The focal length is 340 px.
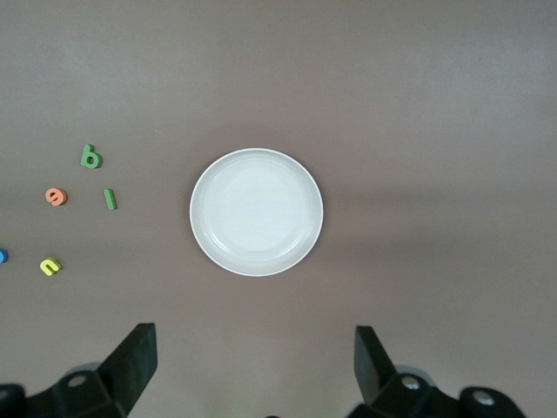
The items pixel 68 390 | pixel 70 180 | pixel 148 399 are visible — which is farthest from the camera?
pixel 148 399

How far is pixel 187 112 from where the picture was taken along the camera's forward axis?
486mm

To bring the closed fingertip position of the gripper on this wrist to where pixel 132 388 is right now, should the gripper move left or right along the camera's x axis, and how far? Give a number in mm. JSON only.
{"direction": "left", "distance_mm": 45}

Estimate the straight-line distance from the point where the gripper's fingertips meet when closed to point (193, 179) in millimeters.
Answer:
382

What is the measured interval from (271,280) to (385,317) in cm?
21.2

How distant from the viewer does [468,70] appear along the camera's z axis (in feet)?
1.593

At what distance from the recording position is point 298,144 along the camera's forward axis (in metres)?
0.503

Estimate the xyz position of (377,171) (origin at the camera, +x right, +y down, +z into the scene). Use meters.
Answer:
(0.148, -0.060, 0.518)

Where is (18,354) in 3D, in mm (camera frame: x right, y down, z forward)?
(-453, 250, 578)

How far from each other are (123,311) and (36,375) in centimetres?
20.7

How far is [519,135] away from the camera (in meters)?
0.512

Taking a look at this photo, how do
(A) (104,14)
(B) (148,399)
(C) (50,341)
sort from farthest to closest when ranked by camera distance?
(B) (148,399) > (C) (50,341) > (A) (104,14)

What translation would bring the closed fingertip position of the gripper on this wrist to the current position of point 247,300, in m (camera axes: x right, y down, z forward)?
(-0.045, 0.091, 0.402)

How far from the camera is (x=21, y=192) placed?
506 mm

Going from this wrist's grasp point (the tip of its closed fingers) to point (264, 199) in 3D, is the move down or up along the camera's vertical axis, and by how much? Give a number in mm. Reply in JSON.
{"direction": "up", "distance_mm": 76}

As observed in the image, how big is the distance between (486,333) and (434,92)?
43.1cm

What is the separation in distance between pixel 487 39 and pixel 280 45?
0.296m

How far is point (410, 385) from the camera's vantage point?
0.332 feet

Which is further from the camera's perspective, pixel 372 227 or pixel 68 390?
pixel 372 227

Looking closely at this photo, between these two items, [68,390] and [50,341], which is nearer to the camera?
[68,390]

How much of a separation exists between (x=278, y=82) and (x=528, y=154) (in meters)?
0.404

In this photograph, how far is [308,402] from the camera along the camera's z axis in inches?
24.62

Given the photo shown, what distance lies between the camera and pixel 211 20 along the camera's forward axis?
456 millimetres

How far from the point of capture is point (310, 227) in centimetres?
52.3

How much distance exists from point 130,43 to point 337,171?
34.5 centimetres

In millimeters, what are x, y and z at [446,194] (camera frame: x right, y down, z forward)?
(262, -25, 531)

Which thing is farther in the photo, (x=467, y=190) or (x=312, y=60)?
(x=467, y=190)
